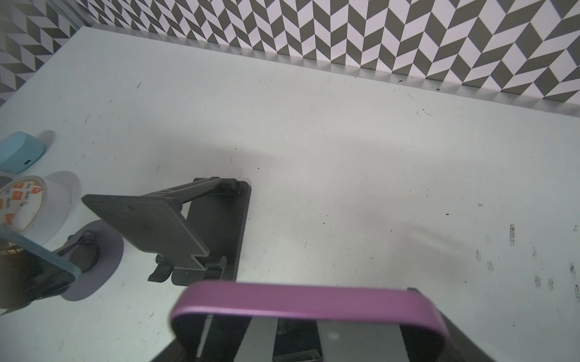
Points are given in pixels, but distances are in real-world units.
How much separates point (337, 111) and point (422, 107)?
0.109m

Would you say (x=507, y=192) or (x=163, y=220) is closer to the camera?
(x=163, y=220)

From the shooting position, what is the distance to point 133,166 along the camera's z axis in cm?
28.3

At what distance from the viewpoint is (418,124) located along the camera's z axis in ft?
0.843

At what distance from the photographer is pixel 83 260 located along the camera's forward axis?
0.225 m

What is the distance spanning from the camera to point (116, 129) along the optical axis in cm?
31.1

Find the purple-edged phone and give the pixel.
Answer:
(301, 304)

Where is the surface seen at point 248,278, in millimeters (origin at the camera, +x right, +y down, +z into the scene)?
(-65, 89, 214)

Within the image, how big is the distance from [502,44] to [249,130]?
318 mm

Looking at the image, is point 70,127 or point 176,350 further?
point 70,127

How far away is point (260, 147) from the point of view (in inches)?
10.70

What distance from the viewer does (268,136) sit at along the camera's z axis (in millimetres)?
277

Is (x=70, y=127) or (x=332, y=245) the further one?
(x=70, y=127)

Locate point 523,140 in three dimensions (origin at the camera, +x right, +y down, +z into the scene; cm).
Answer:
(25.0, -5.5, 23.6)

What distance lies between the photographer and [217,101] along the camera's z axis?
31.2cm

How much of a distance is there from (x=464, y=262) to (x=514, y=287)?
44 millimetres

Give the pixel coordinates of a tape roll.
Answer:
(25, 203)

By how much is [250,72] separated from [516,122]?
36.9cm

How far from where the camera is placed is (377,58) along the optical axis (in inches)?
11.58
